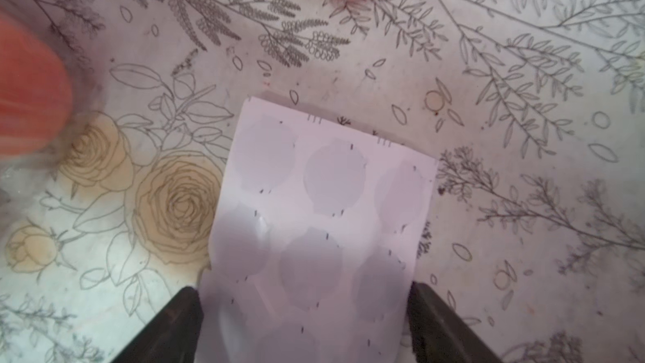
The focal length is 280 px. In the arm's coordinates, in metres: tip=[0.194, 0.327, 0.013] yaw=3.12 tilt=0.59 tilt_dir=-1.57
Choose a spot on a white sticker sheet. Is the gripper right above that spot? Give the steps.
White sticker sheet: pixel (322, 207)
Spot straight below the gripper: (304, 304)
Gap right in the picture ≈ 0.006 m
Gap up in the picture ≈ 0.031 m
Picture right, in the arm's axes = (cos(yaw), sin(yaw)) = (cos(3.12), sin(3.12)) = (-1.000, 0.022)
Picture up, in the arm's axes = (-sin(yaw), cos(yaw)) = (-0.022, -1.000)
Move = gap right × picture right + gap up × picture up = 0.006 × (-1.000, 0.022) + 0.031 × (-0.022, -1.000) = (-0.007, -0.031) m
Goal = tip + move = (0.194, 0.327) + (-0.007, -0.031) = (0.187, 0.296) m
Length of the move = √((-0.007)² + (-0.031)²) = 0.032 m
Lined up (within 0.02 m)? 0.032 ≥ 0.02, so no
